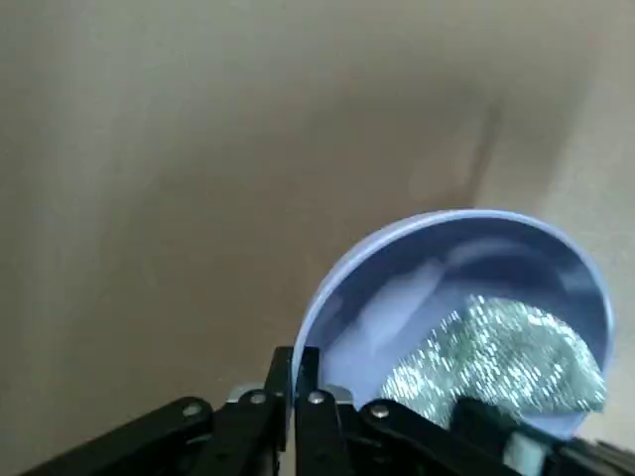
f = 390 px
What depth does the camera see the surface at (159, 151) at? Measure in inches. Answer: About 6.8 in from the camera.
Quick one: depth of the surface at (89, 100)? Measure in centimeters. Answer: Depth: 16.4 cm.
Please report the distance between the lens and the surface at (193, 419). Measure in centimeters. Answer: Close to 9.9 cm.
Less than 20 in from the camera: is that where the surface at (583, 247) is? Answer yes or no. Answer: yes
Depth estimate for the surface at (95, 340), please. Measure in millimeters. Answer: It's 191 mm away.
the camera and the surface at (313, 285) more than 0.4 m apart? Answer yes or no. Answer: no
